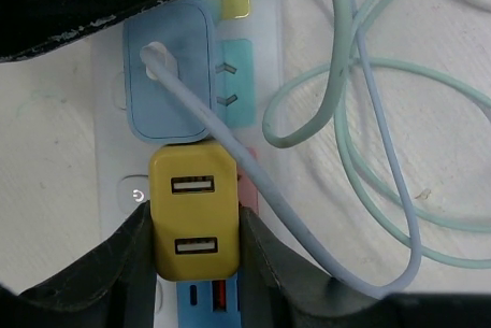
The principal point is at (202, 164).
Give me the signed offset of the yellow charger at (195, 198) from the camera along each of the axes x right, y down, z forward, in cm.
(-0.2, 1.0, 12.3)
Give the position of the light blue plug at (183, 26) in the camera frame (x right, y down, z forward), in cm.
(-0.6, -4.1, 12.6)
